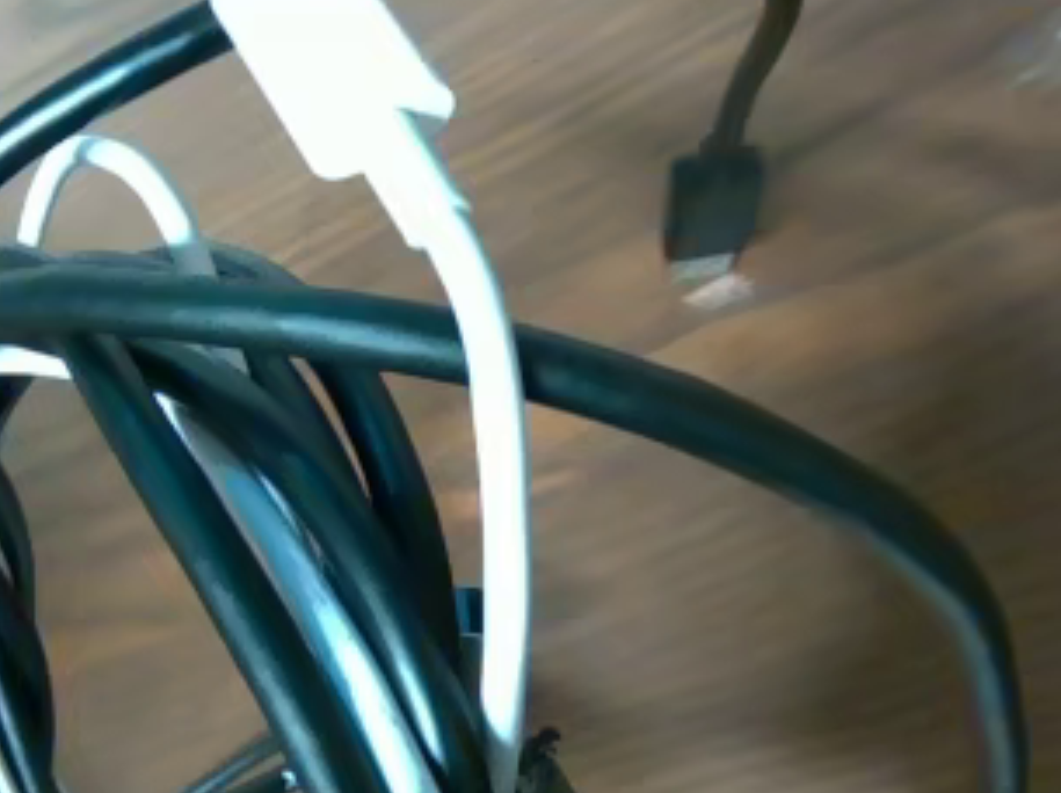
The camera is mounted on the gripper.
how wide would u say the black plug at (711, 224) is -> ~18 millimeters
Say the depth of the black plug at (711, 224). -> ~222 millimeters
